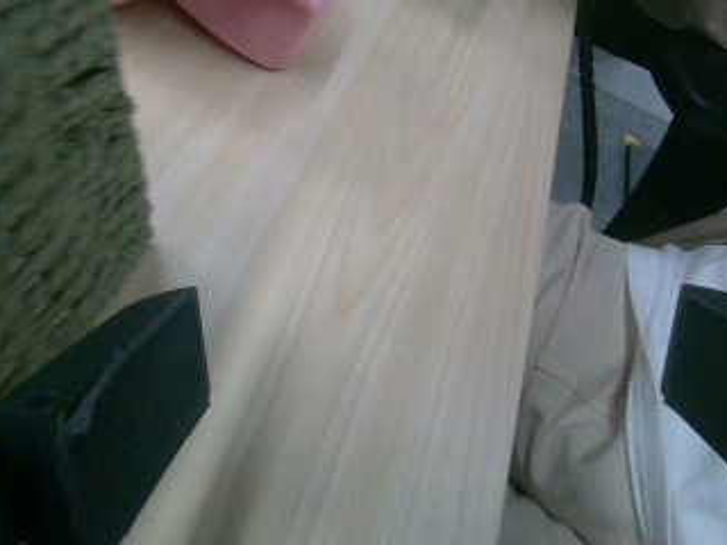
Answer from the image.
In the comparison between the surface at (482, 32) and the surface at (482, 353), the closer to the camera is the surface at (482, 353).
Along the camera's viewing axis, the surface at (237, 248) is seventeen centimetres out.
The surface at (67, 323) lies at roughly thirteen centimetres from the camera.
Measured point to point, the surface at (496, 393) and the surface at (237, 248) are ten centimetres apart.
The camera sees the surface at (496, 393) at a depth of seventeen centimetres.
The nearer to the camera, of the surface at (180, 155) and the surface at (110, 48), is the surface at (110, 48).
The distance from the surface at (482, 353) to the surface at (67, 323) is thirteen centimetres.
